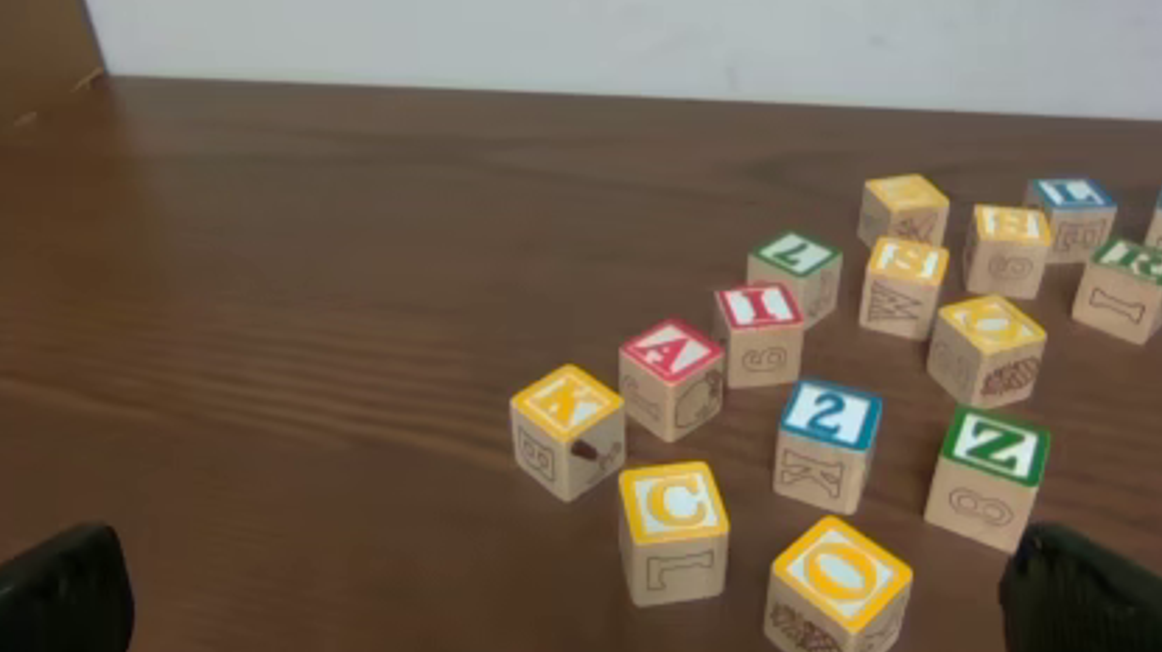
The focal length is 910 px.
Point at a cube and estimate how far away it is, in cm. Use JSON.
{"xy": [841, 583], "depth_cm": 25.2}
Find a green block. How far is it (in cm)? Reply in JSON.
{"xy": [995, 443], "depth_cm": 29.3}
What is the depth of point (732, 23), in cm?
58.4
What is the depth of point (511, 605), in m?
0.286
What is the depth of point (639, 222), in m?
0.484
